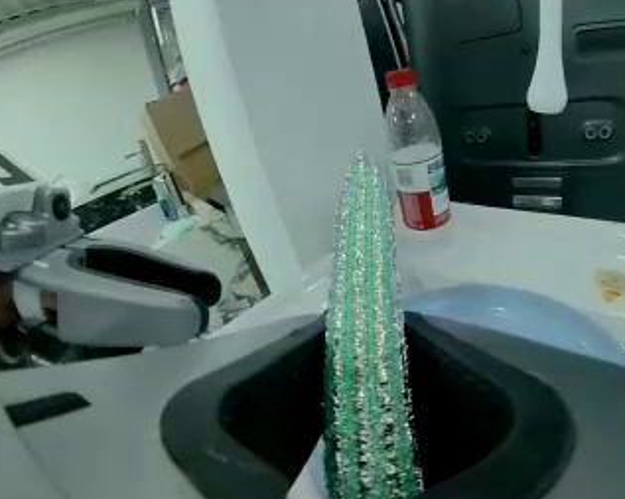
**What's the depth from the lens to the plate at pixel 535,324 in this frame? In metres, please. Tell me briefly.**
It's about 0.230 meters away.

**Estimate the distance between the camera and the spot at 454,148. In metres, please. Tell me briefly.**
Around 0.562 meters.

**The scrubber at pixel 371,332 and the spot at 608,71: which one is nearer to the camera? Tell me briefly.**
The scrubber at pixel 371,332.

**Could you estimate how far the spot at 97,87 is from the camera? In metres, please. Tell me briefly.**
Close to 2.673 meters.

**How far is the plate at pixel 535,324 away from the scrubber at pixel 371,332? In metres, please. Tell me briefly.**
Around 0.234 meters, point to point.

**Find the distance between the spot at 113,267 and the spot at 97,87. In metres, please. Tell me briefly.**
My estimate is 3.735 meters.

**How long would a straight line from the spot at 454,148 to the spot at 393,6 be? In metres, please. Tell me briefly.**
approx 0.608 meters

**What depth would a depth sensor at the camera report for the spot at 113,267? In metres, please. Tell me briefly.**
I'd estimate 0.202 meters.

